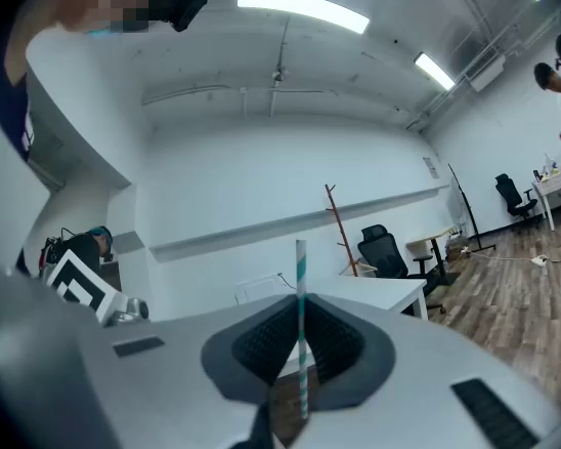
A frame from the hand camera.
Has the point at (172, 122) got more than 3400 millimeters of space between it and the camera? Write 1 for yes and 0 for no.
0
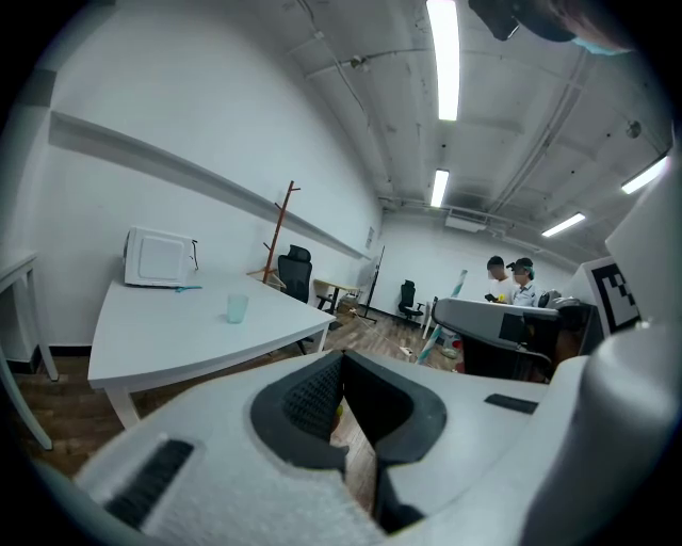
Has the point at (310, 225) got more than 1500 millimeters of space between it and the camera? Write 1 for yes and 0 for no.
1
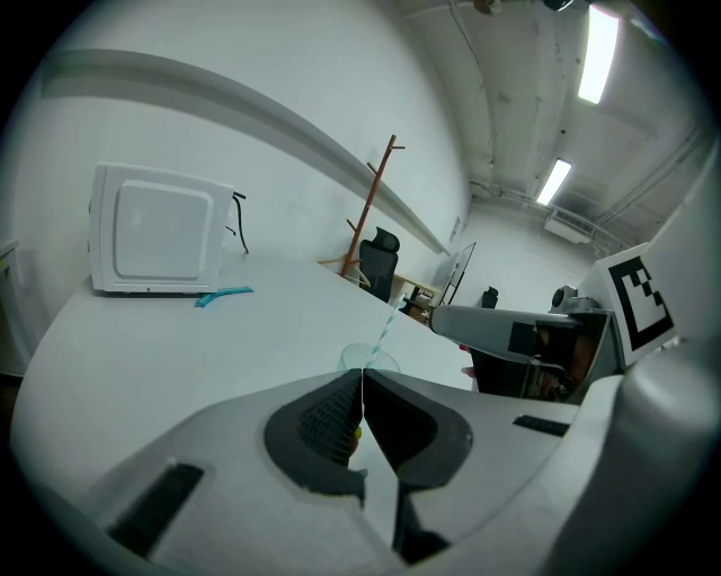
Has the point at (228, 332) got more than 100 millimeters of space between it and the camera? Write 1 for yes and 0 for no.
1
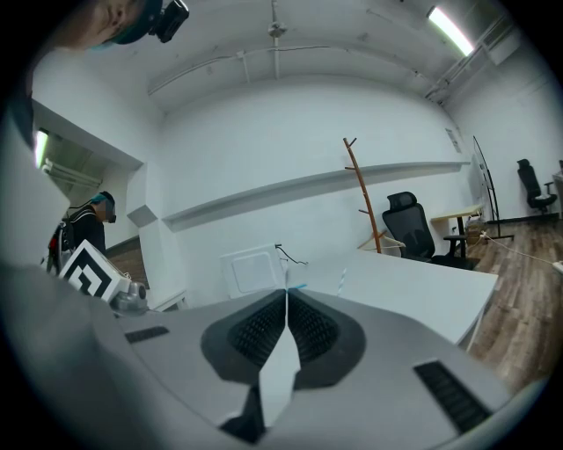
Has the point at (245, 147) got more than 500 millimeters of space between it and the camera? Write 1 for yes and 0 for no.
1
